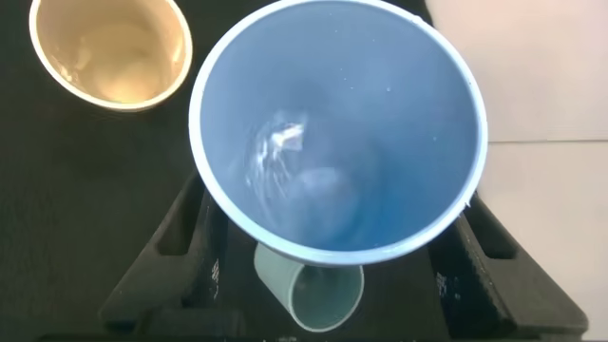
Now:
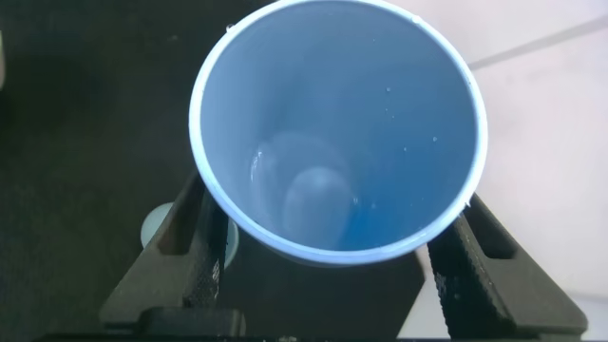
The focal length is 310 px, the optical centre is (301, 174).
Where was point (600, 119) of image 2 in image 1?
out of view
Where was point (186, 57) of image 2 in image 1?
hidden
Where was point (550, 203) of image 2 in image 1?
out of view
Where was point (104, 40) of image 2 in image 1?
hidden
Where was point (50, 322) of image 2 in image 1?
hidden
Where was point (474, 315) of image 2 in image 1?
on the gripper
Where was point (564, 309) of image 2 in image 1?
on the gripper
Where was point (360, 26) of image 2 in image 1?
moved
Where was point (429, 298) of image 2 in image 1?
out of view
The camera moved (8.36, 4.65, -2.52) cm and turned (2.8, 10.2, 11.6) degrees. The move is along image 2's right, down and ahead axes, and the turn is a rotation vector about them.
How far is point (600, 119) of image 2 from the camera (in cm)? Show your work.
Match in image 1: out of view, so can't triangulate
Estimated depth ≈ 37.5 cm
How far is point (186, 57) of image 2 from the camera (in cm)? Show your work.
Match in image 1: hidden, so can't triangulate
Estimated depth ≈ 38.0 cm
